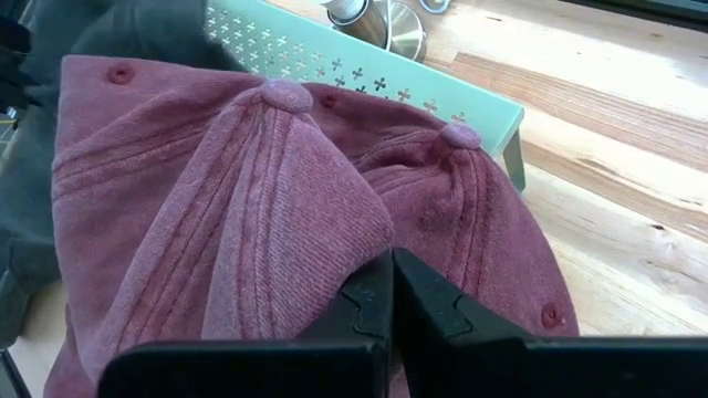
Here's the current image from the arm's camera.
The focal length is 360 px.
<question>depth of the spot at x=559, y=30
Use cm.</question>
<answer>30.2</answer>
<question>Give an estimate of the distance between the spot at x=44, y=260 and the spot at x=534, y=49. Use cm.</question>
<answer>63.2</answer>
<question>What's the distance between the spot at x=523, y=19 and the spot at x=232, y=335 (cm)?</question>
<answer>34.8</answer>
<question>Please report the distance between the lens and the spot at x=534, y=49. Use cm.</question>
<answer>30.8</answer>
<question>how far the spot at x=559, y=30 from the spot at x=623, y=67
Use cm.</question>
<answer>6.0</answer>
